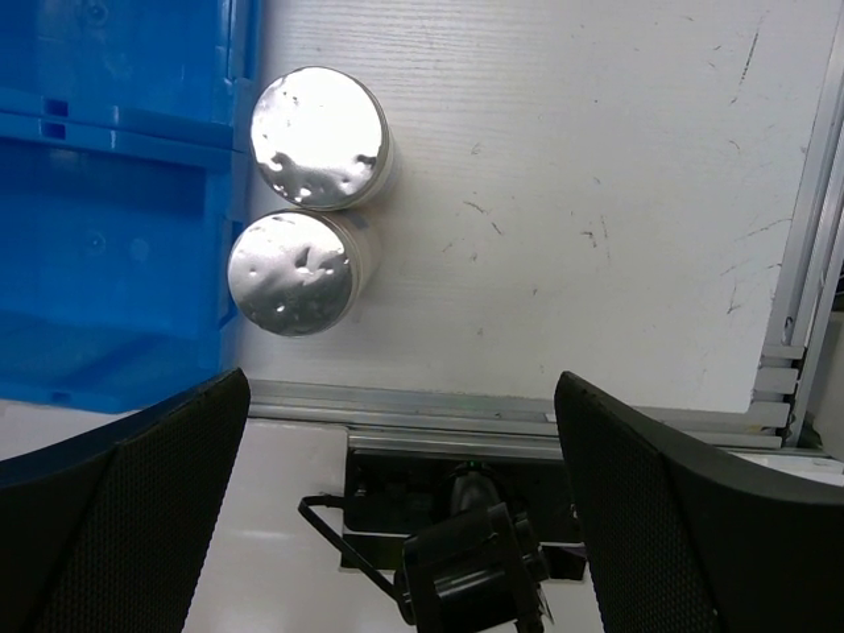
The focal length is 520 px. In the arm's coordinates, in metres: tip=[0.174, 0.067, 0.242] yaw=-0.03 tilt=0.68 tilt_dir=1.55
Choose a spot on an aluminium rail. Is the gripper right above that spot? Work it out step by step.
Aluminium rail: at (528, 427)
Going straight down, the gripper lands at: (417, 280)
Error right in the image: about 0.089 m
Error up in the image: about -0.116 m
Image right, in the arm's axes = (cos(yaw), sin(yaw)) = (cos(-0.03), sin(-0.03)) = (1.000, -0.030)
Image up, in the arm's axes = (-sin(yaw), cos(yaw)) = (0.030, 1.000)
Move = error right * image right + error up * image up = 0.089 * (1.000, -0.030) + (-0.116) * (0.030, 1.000) = (0.086, -0.119) m
New position = tip + move = (0.174, 0.067) + (0.086, -0.119) = (0.260, -0.052) m
Distance to move = sqrt(0.086^2 + (-0.119)^2) = 0.147 m
Lined up (within 0.02 m)? 0.147 >= 0.02, so no
